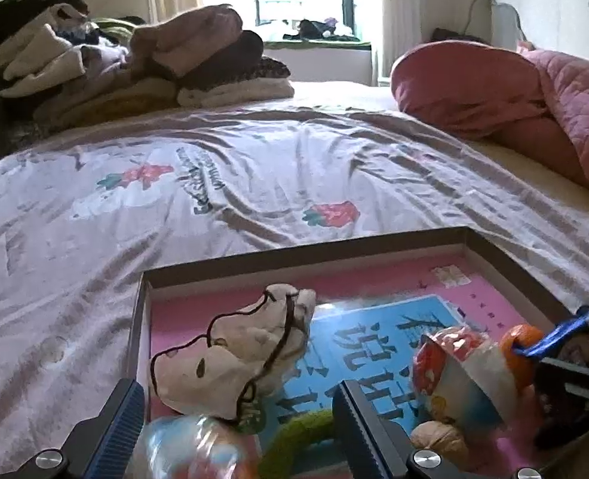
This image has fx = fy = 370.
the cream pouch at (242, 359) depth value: 15.3 cm
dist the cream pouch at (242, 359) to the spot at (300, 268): 15.3 cm
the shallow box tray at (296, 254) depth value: 29.8 cm
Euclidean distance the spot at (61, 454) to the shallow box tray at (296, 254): 24.6 cm
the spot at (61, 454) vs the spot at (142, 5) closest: the spot at (61, 454)
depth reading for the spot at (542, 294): 24.8 cm
